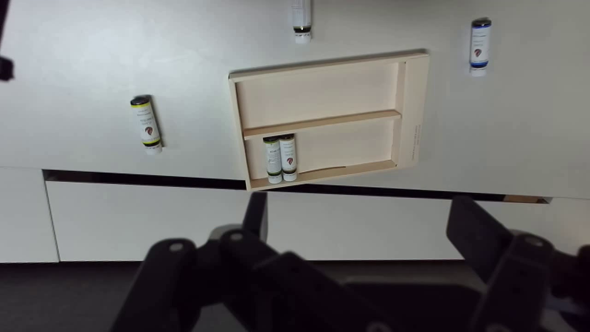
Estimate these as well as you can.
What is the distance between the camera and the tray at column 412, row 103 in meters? About 0.519 metres
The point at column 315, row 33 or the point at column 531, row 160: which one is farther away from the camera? The point at column 531, row 160
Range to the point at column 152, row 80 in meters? About 0.450 metres
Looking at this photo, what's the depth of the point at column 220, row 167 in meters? About 0.532 metres
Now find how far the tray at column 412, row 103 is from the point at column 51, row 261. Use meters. About 0.633 metres
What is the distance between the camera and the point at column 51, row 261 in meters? About 0.555 metres
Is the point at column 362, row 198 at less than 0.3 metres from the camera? No
